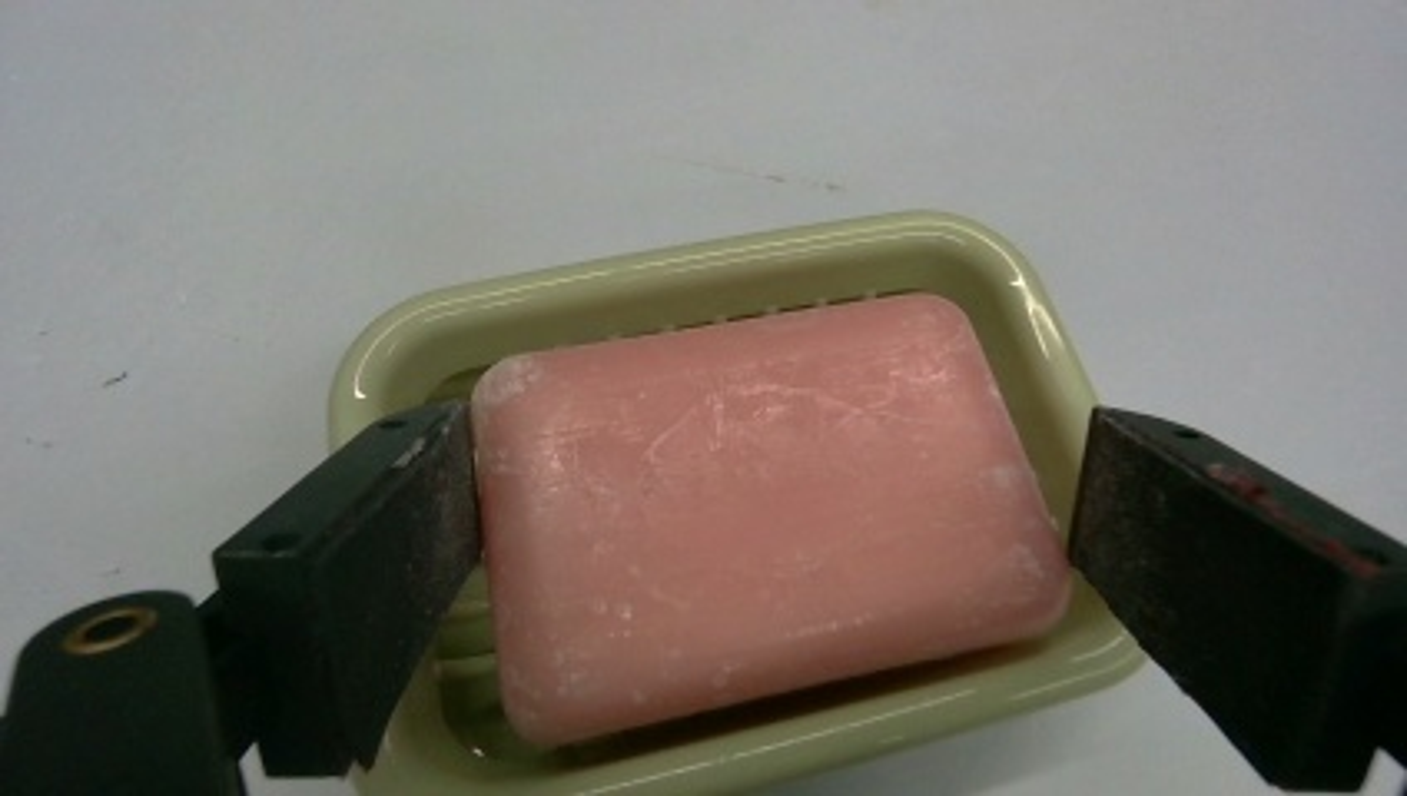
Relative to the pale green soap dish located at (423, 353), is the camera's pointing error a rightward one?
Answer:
Yes.
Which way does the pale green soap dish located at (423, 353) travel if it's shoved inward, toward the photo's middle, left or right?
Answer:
Right.
